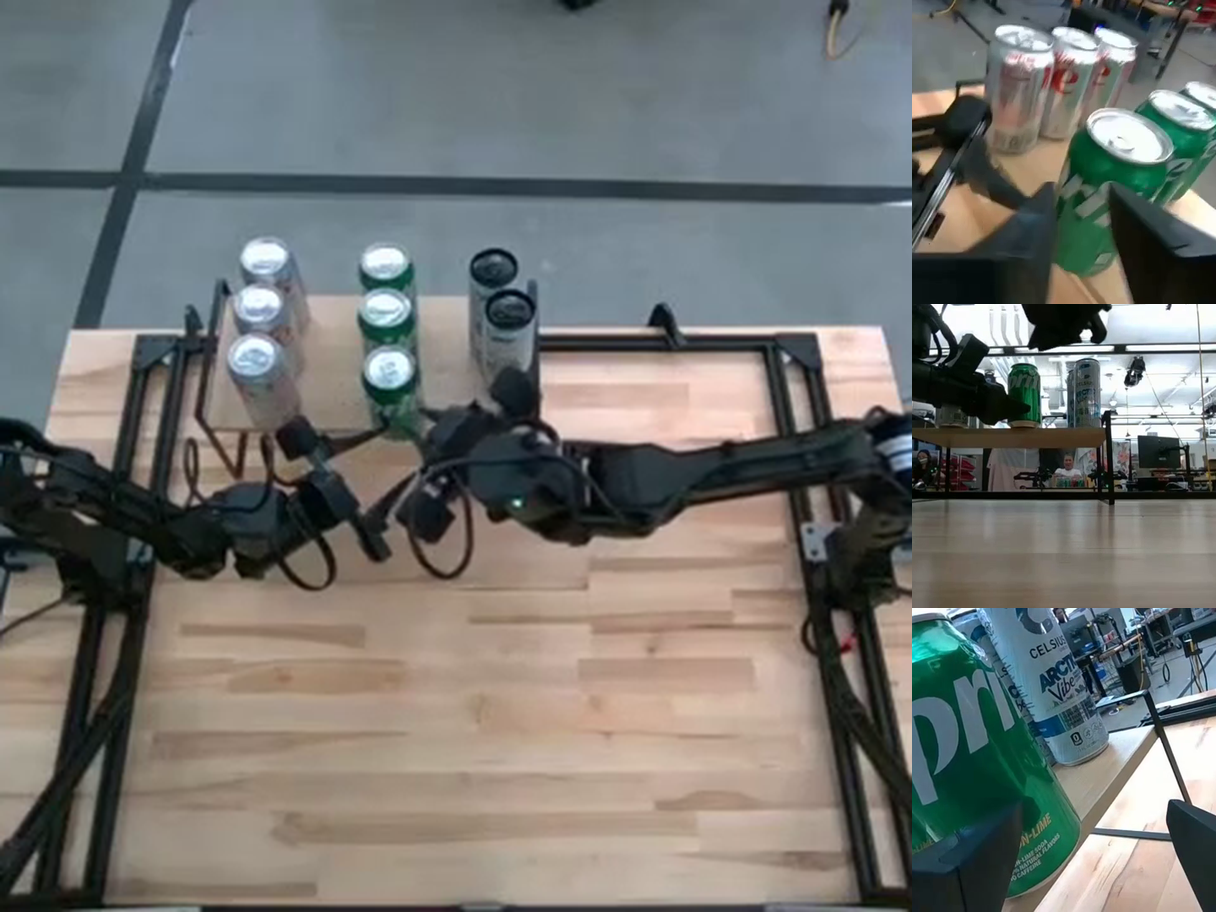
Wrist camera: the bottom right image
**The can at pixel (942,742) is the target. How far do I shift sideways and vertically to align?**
It needs 5.7 centimetres to the left and 2.8 centimetres up.

